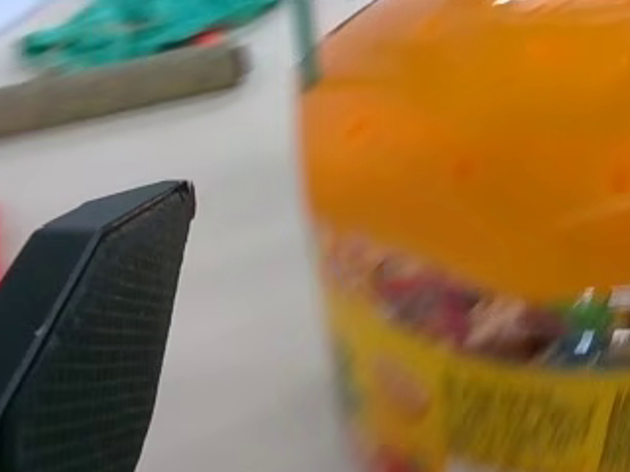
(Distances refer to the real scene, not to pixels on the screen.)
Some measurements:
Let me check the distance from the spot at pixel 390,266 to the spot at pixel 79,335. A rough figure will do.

10 cm

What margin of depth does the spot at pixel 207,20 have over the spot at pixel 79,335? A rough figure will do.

70 cm

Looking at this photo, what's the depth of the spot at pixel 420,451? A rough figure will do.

19 cm

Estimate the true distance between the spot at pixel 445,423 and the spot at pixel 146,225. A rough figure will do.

11 cm

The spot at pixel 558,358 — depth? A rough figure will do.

15 cm

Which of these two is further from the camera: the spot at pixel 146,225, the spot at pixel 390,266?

the spot at pixel 390,266

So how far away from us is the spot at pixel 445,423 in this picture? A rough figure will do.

18 cm

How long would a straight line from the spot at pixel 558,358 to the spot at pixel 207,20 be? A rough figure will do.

68 cm

